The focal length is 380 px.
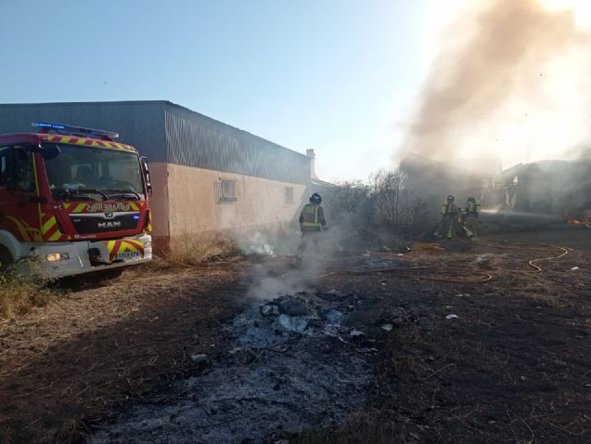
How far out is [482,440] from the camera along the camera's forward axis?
2.34 m

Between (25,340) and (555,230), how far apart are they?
1651cm

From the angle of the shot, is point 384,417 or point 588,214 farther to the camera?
point 588,214

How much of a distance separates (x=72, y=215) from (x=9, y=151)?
4.17 feet

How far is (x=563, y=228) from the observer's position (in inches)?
566

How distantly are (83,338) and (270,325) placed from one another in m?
2.03

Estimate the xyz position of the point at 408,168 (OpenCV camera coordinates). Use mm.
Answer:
(5238, -2469, 17492)

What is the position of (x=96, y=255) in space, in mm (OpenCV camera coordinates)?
(-3178, 542, 6039)

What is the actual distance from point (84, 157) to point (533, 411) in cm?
661

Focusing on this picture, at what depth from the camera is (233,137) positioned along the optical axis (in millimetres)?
12708

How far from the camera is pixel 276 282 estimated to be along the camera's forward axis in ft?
21.8

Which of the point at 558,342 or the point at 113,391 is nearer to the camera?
the point at 113,391

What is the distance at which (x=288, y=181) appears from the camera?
17562 mm

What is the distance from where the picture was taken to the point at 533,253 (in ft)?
33.8

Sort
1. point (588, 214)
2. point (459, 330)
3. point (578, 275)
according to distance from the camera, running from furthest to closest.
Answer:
1. point (588, 214)
2. point (578, 275)
3. point (459, 330)

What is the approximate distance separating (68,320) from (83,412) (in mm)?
2470

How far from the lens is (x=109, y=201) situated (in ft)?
20.4

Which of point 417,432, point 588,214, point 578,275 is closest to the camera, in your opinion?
point 417,432

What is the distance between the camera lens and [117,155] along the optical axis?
6.65m

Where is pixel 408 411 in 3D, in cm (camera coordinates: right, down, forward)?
(80, 133, 266)

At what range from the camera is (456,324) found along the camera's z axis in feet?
14.8

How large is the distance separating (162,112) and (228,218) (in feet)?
13.1
